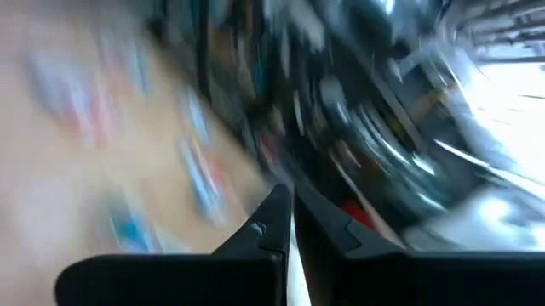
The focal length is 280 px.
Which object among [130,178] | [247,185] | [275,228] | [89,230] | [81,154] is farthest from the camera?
[247,185]

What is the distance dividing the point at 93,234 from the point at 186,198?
169mm

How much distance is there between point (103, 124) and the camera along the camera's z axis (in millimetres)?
385

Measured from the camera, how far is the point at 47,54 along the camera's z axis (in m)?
0.395

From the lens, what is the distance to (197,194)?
45.6 centimetres

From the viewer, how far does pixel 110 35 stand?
2.065 feet

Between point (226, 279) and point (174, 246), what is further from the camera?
point (174, 246)

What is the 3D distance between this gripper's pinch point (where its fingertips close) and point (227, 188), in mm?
472

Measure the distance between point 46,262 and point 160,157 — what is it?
0.245m

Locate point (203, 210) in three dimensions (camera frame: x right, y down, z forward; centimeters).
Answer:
(-10.6, 9.3, 44.0)

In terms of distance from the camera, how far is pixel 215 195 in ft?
1.646

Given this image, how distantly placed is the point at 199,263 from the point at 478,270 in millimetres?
35

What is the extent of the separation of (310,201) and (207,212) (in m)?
0.380

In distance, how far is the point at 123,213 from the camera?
307mm

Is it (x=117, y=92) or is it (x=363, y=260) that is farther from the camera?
(x=117, y=92)

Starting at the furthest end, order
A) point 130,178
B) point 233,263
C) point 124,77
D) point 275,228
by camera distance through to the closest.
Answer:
point 124,77, point 130,178, point 275,228, point 233,263

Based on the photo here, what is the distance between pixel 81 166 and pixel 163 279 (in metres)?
0.333

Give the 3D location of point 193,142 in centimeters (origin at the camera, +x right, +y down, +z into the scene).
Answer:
(-16.5, -1.9, 59.4)

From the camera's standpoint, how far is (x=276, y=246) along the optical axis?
6.0 cm

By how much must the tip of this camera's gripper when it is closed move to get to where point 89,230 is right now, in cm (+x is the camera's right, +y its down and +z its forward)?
(-18.1, 5.6, 15.0)

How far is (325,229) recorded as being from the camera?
2.74 inches

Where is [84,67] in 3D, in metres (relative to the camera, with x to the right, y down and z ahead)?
(-0.303, -0.137, 0.448)

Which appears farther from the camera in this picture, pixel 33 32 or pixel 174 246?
pixel 33 32

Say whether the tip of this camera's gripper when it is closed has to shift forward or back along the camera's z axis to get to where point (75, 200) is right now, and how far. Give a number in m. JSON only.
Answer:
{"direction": "forward", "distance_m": 0.161}

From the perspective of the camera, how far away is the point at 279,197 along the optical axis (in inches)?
3.55

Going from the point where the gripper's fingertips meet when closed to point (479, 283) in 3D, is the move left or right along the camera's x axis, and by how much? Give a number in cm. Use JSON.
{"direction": "right", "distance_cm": 1.7}

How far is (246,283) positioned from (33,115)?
374 mm
